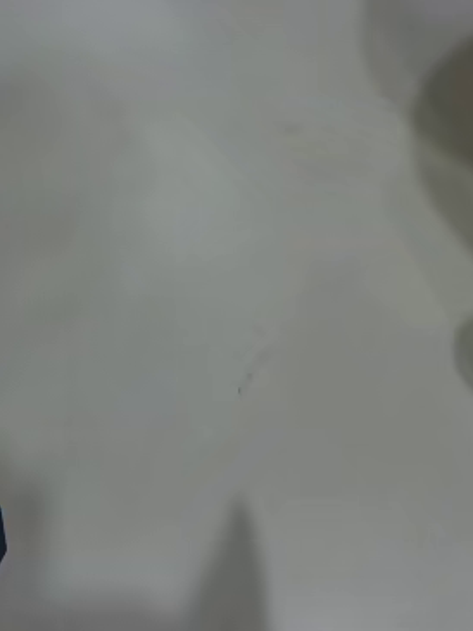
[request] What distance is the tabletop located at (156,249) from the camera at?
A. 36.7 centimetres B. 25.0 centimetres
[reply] A
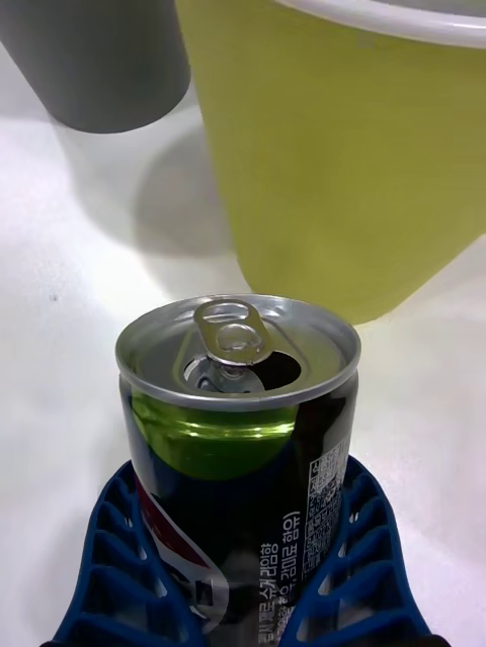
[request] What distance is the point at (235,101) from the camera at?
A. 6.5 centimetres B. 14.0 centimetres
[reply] B
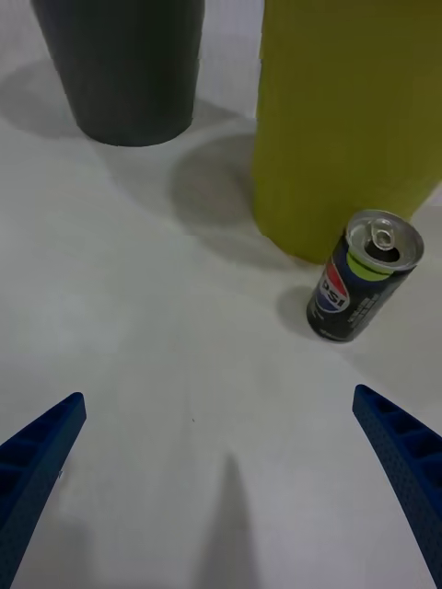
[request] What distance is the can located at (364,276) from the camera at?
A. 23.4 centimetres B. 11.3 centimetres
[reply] A
